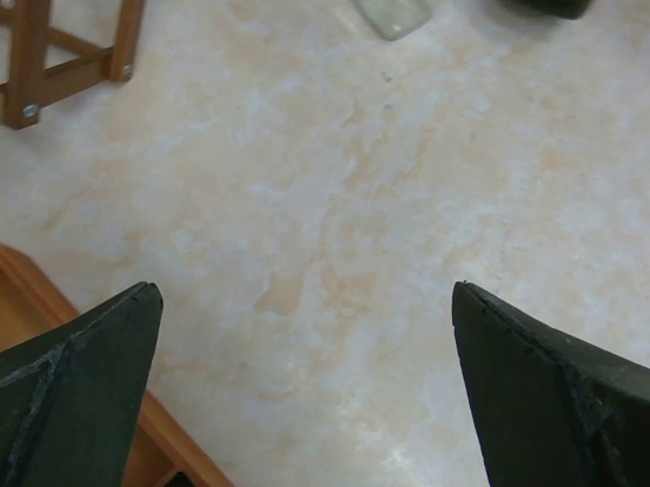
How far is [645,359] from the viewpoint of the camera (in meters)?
0.37

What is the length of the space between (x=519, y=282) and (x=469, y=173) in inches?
3.49

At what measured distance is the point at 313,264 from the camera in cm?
36.0

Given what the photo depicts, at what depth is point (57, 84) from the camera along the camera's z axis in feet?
1.00

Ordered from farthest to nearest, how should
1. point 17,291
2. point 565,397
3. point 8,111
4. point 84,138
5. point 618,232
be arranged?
point 618,232, point 84,138, point 17,291, point 8,111, point 565,397

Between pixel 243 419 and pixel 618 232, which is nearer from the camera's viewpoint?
pixel 243 419

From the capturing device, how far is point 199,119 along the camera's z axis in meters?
0.38

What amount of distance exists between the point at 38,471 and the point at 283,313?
0.27 meters

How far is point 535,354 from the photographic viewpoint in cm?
9.9

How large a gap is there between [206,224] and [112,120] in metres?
0.11

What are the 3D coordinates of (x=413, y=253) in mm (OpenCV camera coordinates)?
(63, 7, 370)

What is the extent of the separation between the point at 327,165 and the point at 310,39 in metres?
0.11

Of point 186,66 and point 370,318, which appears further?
point 186,66

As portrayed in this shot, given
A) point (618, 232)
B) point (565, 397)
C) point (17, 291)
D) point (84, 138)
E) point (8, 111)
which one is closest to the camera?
point (565, 397)

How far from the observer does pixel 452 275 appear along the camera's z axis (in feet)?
1.21

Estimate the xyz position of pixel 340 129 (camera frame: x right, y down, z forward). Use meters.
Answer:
(0.012, -0.086, 0.385)

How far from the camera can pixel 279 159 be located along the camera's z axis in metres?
0.38

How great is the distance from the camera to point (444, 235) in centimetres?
37.5

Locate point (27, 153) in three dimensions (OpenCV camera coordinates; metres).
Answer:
(-0.215, -0.065, 0.356)

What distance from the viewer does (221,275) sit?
0.35 metres

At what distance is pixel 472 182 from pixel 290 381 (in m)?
0.20

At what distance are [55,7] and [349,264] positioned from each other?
305mm

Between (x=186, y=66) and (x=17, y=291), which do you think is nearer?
(x=17, y=291)
